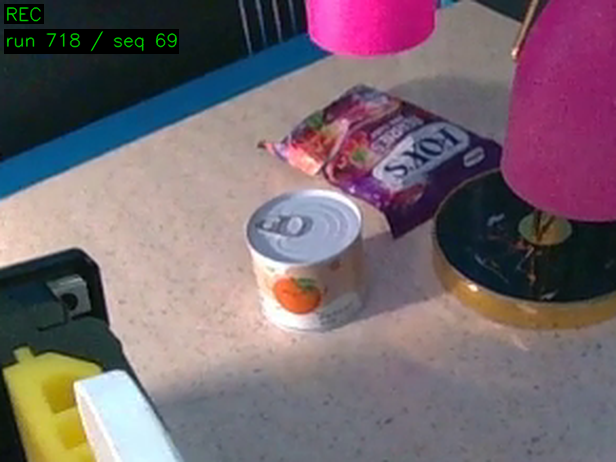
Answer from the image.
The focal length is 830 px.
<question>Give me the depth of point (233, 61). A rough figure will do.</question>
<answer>Somewhere near 87 cm.</answer>
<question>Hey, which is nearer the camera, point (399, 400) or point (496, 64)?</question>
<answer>point (399, 400)</answer>
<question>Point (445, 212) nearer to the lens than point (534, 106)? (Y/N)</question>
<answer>N</answer>
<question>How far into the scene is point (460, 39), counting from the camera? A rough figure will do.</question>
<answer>I'd say 84 cm.</answer>
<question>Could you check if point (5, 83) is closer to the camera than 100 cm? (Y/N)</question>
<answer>Y</answer>
